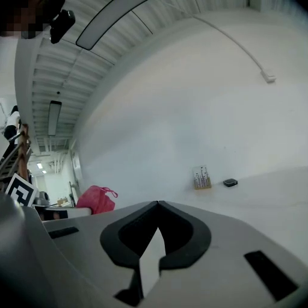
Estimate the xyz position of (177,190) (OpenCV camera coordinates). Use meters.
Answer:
(0.166, 0.266, 0.618)

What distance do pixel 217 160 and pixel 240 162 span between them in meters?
0.145

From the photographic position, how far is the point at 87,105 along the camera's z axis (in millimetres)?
1461

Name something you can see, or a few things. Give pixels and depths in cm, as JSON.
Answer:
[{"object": "pink cloth", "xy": [97, 199], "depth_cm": 19.5}]

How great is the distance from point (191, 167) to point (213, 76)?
64.4 cm

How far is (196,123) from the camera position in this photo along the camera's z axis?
1.727ft

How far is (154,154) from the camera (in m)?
0.705

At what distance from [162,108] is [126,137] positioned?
43.4 centimetres

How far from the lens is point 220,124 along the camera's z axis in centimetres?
44.8

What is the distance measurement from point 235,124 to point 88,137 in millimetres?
1887

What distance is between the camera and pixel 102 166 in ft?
3.775

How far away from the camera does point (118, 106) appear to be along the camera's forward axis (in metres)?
0.923

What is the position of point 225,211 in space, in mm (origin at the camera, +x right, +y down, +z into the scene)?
(261, 216, 240)

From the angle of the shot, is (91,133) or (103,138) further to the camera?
(91,133)

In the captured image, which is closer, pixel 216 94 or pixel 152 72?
pixel 216 94

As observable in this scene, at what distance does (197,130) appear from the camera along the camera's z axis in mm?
528

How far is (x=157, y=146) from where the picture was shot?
68.7 centimetres

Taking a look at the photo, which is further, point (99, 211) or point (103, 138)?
point (103, 138)
